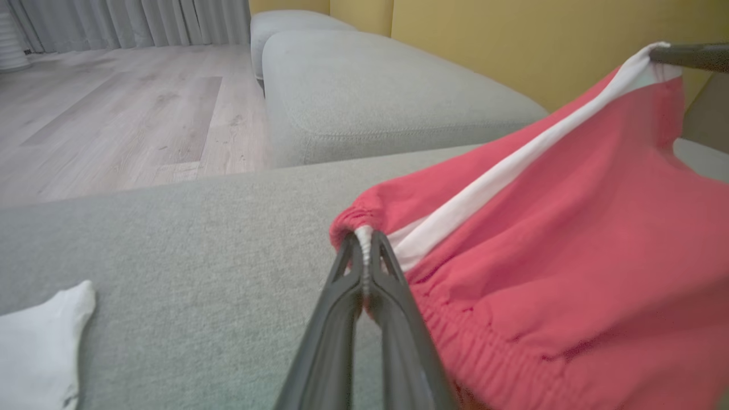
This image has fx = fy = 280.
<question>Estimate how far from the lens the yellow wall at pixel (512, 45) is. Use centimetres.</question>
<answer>Roughly 69.5 centimetres.</answer>
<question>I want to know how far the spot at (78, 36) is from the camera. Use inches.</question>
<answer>Roughly 91.9 inches.</answer>
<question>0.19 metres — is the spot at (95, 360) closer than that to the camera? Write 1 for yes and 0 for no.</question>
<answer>1</answer>
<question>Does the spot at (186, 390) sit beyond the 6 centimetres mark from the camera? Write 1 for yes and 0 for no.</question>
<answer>1</answer>
